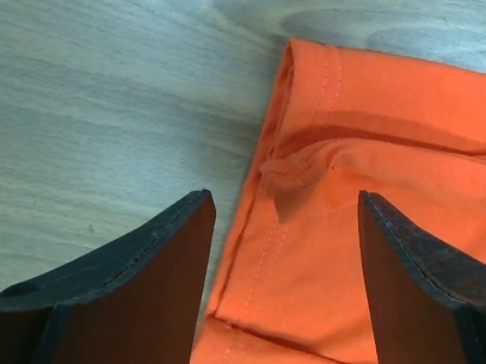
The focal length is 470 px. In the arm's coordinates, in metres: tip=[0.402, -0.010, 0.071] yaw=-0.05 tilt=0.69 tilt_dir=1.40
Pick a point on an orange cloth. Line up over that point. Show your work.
Orange cloth: pixel (455, 132)
Where the gripper would land: (279, 169)
Offset right in the picture ≈ 0.077 m
Offset up in the picture ≈ 0.013 m
Picture right, in the arm's axes = (cos(yaw), sin(yaw)) = (cos(-0.05), sin(-0.05)) = (0.999, -0.050)
Picture up, in the arm's axes = (-sin(yaw), cos(yaw)) = (0.050, 0.999)
Move = offset right × picture right + offset up × picture up = 0.077 × (0.999, -0.050) + 0.013 × (0.050, 0.999) = (0.078, 0.009) m
Goal = tip + move = (0.402, -0.010) + (0.078, 0.009) = (0.480, -0.001) m
Length of the move = √(0.078² + 0.009²) = 0.079 m
Lined up already (within 0.02 m)? 0.079 ≥ 0.02, so no
